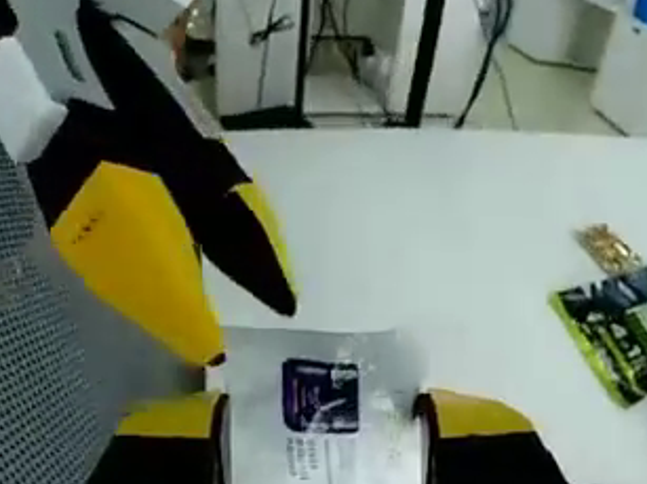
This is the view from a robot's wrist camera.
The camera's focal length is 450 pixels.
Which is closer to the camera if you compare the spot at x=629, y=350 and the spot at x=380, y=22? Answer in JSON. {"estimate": "spot at x=629, y=350"}
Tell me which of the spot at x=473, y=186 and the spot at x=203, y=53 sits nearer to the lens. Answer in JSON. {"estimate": "spot at x=473, y=186"}
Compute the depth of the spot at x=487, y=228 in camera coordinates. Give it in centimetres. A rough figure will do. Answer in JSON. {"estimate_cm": 39}
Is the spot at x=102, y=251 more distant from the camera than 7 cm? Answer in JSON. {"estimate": true}
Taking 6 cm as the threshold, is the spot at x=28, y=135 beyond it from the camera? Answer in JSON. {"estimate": true}
